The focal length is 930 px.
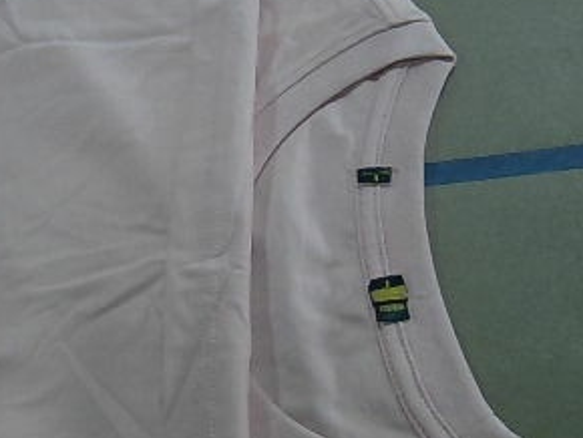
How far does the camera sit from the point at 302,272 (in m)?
0.32

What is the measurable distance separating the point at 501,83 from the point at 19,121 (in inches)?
7.70

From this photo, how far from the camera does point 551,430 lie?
0.926ft

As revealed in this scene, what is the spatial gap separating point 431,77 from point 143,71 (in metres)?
0.12

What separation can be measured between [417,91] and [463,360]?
0.11 meters

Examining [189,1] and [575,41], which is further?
[189,1]

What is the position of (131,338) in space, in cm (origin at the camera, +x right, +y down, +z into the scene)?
(-5.6, 4.2, 32.5)

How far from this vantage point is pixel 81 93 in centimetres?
39.1

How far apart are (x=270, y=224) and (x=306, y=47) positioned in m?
0.08

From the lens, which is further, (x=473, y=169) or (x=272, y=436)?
(x=473, y=169)

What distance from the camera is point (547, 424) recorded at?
283mm

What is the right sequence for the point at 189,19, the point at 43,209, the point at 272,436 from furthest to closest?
the point at 189,19, the point at 43,209, the point at 272,436

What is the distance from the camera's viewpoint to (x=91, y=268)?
13.51 inches

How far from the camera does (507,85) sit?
0.35 metres

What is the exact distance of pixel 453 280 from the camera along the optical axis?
0.32 meters

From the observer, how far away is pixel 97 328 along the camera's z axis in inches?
12.96

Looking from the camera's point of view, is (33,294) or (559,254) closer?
(559,254)

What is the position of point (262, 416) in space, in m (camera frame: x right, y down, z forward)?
(-0.010, 0.065, 0.302)

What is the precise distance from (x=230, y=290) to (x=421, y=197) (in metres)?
0.08

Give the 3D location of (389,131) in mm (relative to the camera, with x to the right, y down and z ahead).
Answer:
(36, -32, 351)

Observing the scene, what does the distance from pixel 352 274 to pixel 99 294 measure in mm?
93

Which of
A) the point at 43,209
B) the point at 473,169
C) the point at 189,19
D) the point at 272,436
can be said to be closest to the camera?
the point at 272,436

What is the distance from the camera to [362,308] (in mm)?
315
